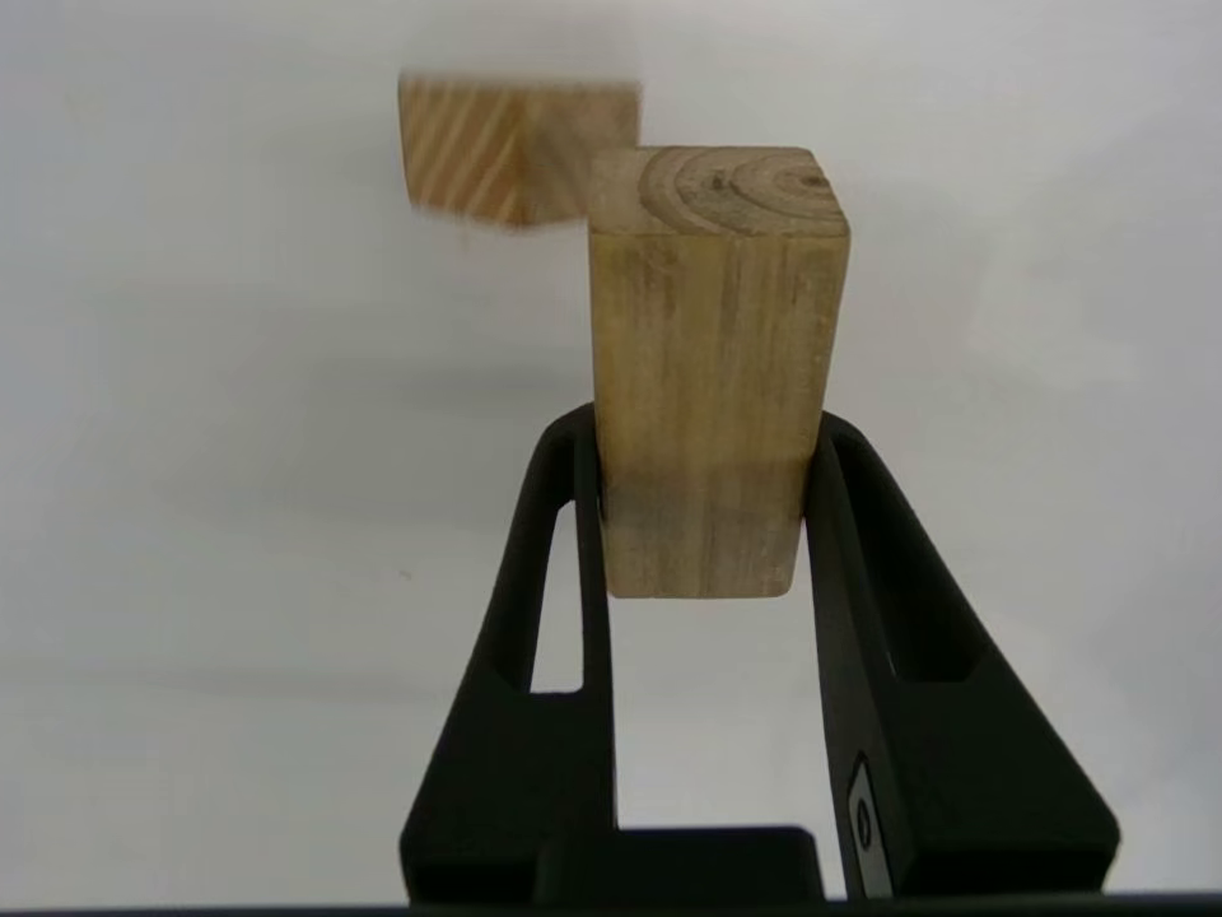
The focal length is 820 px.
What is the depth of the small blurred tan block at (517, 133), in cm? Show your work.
Real size ≈ 2.6 cm
Edge pixels: (514, 228), (520, 79)
Size in pixels = sqrt((520 - 514)^2 + (228 - 79)^2) = 149 px
Distance from the camera = focal length * real size / size in pixels = 820 * 2.6 / 149 = 14.3 cm
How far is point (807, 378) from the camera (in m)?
0.105
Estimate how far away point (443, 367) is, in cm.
19.0
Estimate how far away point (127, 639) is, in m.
0.217
